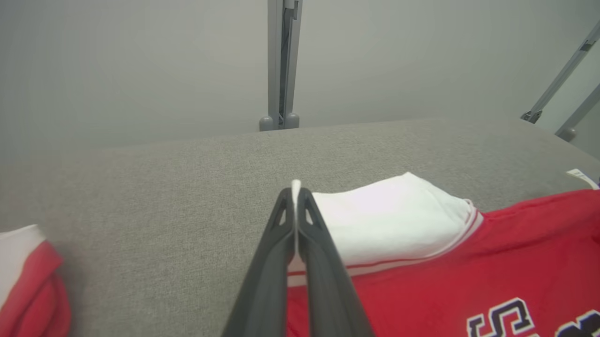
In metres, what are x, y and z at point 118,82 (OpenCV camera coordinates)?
(-0.385, -0.207, 0.473)

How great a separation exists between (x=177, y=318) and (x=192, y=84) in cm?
50.4

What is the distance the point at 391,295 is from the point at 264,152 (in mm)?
220

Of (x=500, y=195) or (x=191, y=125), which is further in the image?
(x=191, y=125)

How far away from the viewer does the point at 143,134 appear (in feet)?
1.859

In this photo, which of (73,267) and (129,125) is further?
(129,125)

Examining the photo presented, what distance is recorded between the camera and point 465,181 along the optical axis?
289 mm

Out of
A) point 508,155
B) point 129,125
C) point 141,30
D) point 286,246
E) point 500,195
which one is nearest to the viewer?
point 286,246

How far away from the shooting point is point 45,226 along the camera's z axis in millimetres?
201

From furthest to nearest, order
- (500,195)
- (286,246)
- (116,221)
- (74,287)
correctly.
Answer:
(500,195) → (116,221) → (74,287) → (286,246)

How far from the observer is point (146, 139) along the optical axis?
57.6 cm

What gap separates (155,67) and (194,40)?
10.1 cm

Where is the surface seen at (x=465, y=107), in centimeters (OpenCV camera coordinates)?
(59.4, -25.8, 81.2)

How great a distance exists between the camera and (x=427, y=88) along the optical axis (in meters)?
0.713

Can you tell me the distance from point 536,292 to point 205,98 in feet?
2.076

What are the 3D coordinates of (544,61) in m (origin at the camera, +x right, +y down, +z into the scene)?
(0.855, -0.415, 0.753)

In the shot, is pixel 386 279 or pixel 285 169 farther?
pixel 285 169

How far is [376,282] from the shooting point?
186 mm

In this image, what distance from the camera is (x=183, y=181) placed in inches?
10.07

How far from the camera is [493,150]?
35.8 cm

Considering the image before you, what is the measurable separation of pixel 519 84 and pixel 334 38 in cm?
75.7

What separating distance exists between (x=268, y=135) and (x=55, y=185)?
26.2 cm

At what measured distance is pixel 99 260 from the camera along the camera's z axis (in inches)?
7.16
